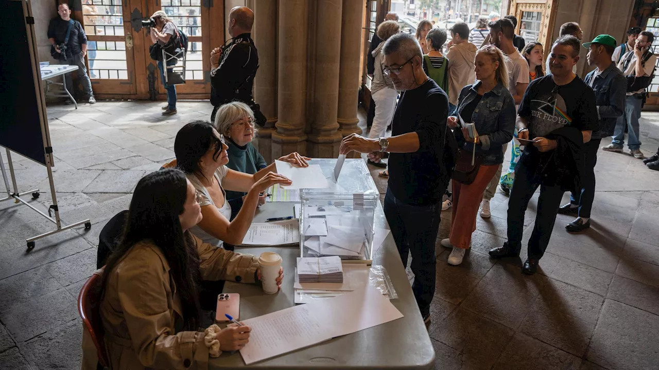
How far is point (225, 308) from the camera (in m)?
1.754
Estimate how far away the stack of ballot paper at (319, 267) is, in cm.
196.0
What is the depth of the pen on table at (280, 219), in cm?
253.0
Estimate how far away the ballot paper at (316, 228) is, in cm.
224.2
